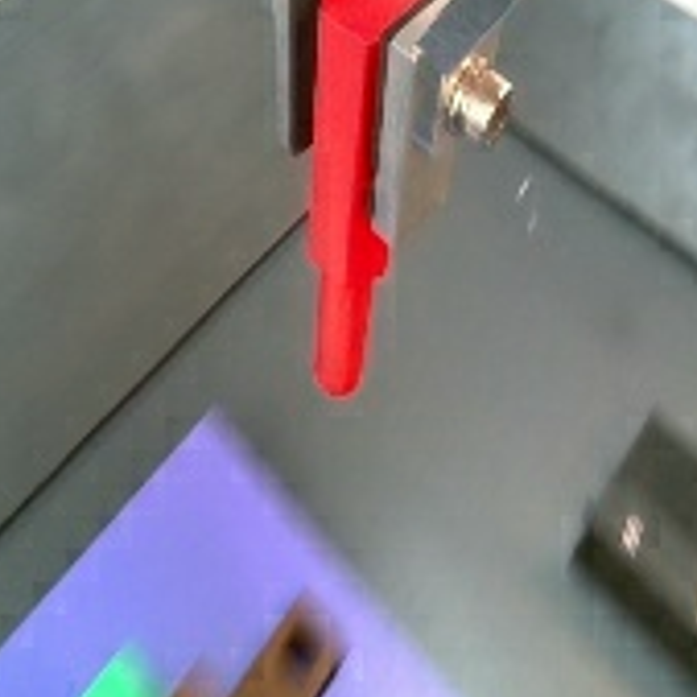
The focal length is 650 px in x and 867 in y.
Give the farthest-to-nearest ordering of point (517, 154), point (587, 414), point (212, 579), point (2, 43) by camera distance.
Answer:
1. point (517, 154)
2. point (587, 414)
3. point (2, 43)
4. point (212, 579)

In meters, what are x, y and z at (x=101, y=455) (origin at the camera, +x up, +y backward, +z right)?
(-0.054, -0.432, -0.167)

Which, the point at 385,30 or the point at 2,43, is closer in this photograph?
the point at 385,30

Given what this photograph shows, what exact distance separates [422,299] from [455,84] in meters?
0.393

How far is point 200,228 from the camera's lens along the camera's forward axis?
0.470m

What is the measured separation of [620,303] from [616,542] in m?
0.183

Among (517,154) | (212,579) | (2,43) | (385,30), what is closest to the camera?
(385,30)

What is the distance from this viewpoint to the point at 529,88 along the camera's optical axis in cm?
57.5

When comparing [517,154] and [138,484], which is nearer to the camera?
[138,484]

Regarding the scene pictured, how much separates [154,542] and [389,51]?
290 mm

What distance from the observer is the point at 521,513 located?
1.414ft

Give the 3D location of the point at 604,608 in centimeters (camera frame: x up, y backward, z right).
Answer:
(-11.8, -40.7, 15.5)

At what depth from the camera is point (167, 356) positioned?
18.38 inches

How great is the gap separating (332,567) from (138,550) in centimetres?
10.5

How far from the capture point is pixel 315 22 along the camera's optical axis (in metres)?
0.132

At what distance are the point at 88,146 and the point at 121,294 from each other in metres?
0.078

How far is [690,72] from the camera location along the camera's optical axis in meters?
0.514

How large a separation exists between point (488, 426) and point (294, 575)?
172 millimetres

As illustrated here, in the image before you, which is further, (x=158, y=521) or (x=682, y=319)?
(x=682, y=319)

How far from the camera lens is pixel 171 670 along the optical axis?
0.326 m

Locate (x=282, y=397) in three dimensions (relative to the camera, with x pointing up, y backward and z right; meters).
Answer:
(-0.026, -0.458, -0.047)

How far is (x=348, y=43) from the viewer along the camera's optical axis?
12.2cm

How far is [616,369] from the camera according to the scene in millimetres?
482
